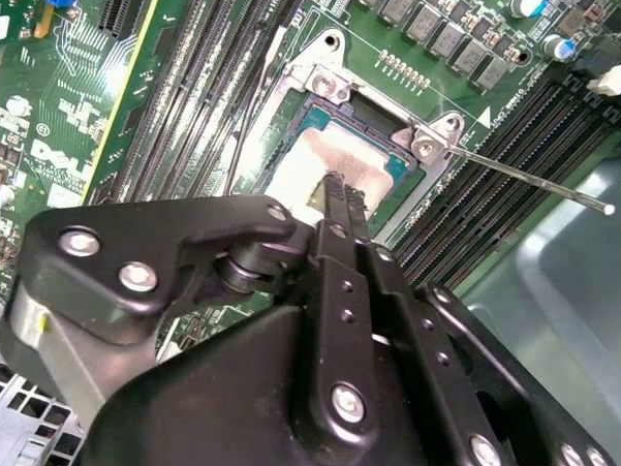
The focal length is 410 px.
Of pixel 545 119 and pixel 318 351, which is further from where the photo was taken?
pixel 545 119

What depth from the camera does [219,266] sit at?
0.354ft

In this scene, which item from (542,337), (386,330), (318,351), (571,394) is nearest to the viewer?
(318,351)

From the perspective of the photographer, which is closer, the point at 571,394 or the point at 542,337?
the point at 571,394

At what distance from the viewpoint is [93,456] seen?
0.159 feet

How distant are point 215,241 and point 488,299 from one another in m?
0.146

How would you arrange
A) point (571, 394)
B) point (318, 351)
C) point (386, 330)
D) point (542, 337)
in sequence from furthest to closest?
point (542, 337) > point (571, 394) > point (386, 330) > point (318, 351)

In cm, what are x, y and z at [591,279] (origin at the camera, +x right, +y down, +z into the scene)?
(10.5, 1.7, 15.4)

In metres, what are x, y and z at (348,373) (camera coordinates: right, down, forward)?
(0.006, 0.023, 0.067)

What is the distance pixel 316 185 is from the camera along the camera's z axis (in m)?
0.164

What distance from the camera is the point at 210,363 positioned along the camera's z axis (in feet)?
0.210

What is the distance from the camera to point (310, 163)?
0.161m

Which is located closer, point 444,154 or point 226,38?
point 226,38

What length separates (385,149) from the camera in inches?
6.40

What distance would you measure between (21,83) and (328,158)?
121 millimetres

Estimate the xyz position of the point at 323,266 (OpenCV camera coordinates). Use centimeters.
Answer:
(0.3, 0.8, 9.6)

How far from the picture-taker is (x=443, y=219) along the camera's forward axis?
182 mm

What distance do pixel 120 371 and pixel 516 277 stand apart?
17.2 cm

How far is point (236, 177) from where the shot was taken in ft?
0.561

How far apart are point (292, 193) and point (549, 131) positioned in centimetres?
10.2

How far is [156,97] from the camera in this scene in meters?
0.153

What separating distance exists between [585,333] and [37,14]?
0.214 m

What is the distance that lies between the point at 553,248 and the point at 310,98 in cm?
12.1
